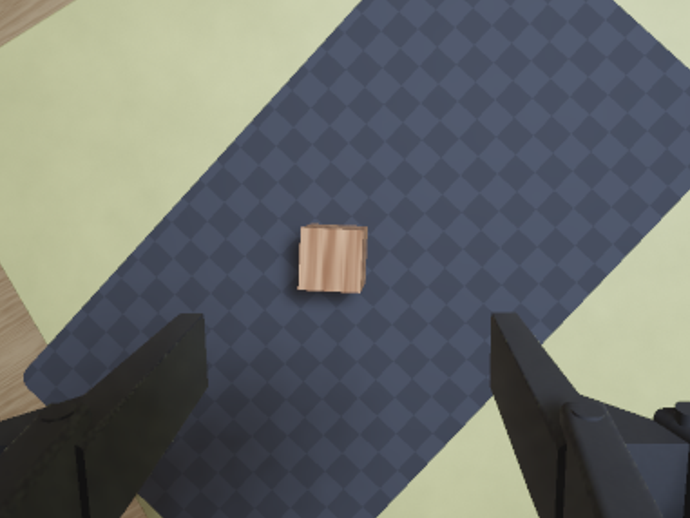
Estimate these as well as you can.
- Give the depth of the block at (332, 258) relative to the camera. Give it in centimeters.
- 33.2 centimeters
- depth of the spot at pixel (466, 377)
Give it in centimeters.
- 36.9 centimeters
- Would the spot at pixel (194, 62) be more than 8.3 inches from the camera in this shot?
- yes
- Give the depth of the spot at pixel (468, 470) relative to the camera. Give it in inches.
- 14.9 inches
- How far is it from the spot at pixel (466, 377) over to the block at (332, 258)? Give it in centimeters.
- 12.4 centimeters
